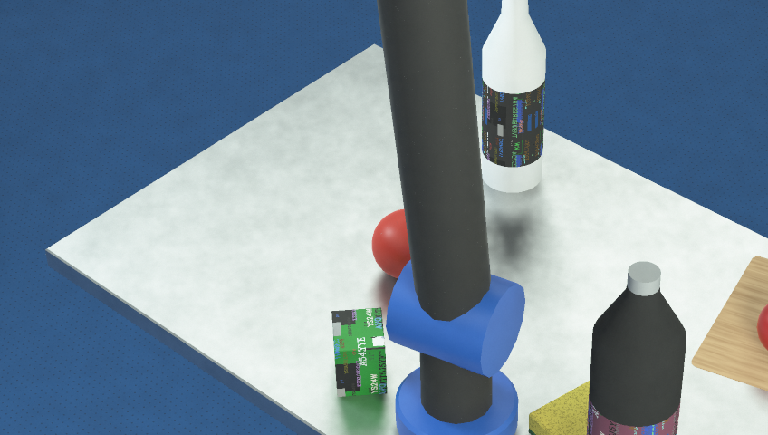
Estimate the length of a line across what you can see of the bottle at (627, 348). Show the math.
True span ≈ 8.6 cm
Opposite edges: (591, 346), (684, 352)
Apparent span = √((684 − 591)² + (352 − 346)²) = 93 px
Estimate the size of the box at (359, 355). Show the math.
True span ≈ 9.3 cm
Opposite edges: (357, 309), (362, 394)
Apparent span = √((362 − 357)² + (394 − 309)²) = 85 px
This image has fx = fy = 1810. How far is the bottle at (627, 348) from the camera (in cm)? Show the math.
Depth = focal length × true span ÷ apparent span = 1810 × 8.6 ÷ 93 = 167.4 cm
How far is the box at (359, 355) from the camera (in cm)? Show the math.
Depth = focal length × true span ÷ apparent span = 1810 × 9.3 ÷ 85 = 198.0 cm
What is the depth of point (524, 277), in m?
2.126
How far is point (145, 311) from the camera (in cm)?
210.0
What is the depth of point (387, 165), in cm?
230.1
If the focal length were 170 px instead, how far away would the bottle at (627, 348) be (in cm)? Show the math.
Depth = focal length × true span ÷ apparent span = 170 × 8.6 ÷ 93 = 15.7 cm
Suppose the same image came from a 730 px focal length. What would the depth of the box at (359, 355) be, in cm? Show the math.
Depth = focal length × true span ÷ apparent span = 730 × 9.3 ÷ 85 = 79.9 cm
